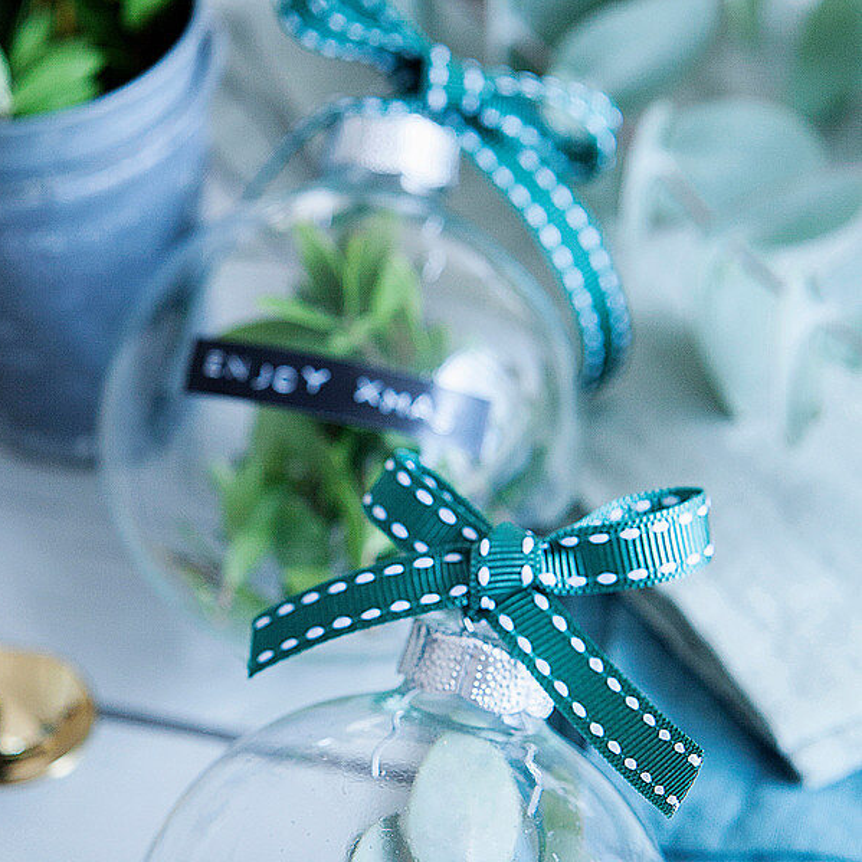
### Say the depth of the weathered zinc planter. Reply in plain English.
0.380 m.

### Please compute the straight-line distance between the ribbon with white stitching seen at (x=520, y=602) and the point at (x=17, y=278). Reply in plain English.
Close to 0.130 m.

### Estimate the distance between the camera and the ribbon with white stitching seen at (x=520, y=602). Reply in plain English.
About 0.306 m from the camera.

### What's the camera's distance to the point at (x=183, y=265)? Reply in plain English.
0.403 m.

### How much distance lies between the weathered zinc planter seen at (x=49, y=229) and the point at (x=59, y=419), point to point? Reply in plain English.
Just about 0.053 m.

### depth of the point at (x=17, y=278)
Reply in plain English.
It's roughly 0.387 m from the lens.

